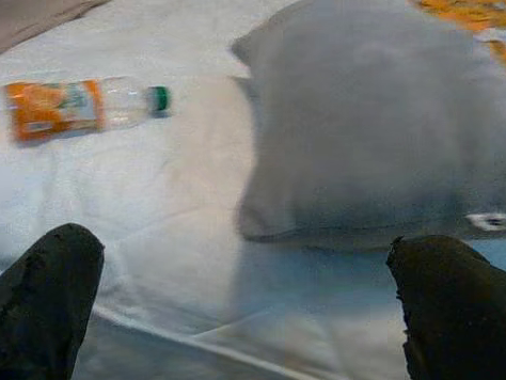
[request] Report the depth value at the pillow at pixel (388, 122).
[reply] 0.284 meters.
[request] the depth at the bottle at pixel (79, 106)?
[reply] 0.460 meters.
[request] Can u tell how long the bottle at pixel (79, 106) is
[reply] 0.179 meters.
